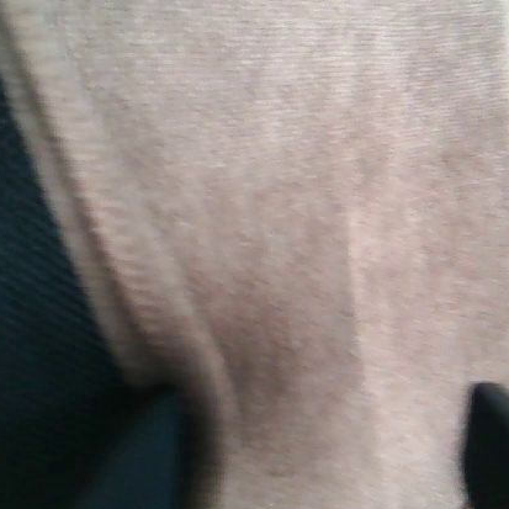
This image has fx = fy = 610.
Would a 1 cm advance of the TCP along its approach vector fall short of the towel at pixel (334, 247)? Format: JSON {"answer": true}
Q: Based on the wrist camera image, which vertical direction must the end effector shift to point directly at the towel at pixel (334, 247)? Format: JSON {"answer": "up"}
